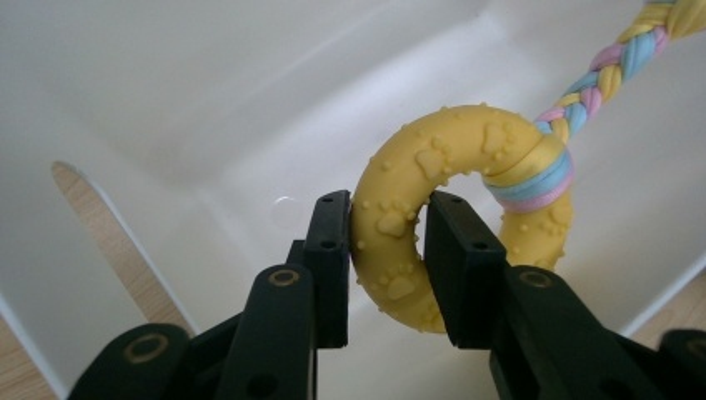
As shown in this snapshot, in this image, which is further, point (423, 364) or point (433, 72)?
point (433, 72)

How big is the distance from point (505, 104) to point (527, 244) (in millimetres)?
171

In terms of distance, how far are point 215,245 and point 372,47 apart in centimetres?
16.0

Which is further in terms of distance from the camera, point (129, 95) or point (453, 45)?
point (453, 45)

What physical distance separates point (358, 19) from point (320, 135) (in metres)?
0.080

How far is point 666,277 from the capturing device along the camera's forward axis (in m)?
0.239

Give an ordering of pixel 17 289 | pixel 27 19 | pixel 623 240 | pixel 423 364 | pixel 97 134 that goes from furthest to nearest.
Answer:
pixel 623 240 > pixel 423 364 > pixel 97 134 > pixel 27 19 > pixel 17 289

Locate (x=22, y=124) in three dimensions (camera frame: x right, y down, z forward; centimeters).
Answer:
(-10.3, -2.4, 11.2)

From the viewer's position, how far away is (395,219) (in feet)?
0.306

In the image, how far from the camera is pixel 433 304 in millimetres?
98

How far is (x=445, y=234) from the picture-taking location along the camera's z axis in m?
0.086

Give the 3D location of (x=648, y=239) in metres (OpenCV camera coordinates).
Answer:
(0.200, 0.026, 0.242)

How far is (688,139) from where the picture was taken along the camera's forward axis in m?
0.255

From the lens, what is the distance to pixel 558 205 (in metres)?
0.097

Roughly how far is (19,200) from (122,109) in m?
0.095

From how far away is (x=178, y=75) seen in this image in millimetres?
187

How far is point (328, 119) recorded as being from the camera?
0.232 meters

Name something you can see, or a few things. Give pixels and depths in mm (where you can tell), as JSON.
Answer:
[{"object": "yellow rubber ring", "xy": [400, 167]}, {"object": "white bin", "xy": [167, 100], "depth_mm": 193}, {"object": "braided pastel rope", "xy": [615, 64]}]
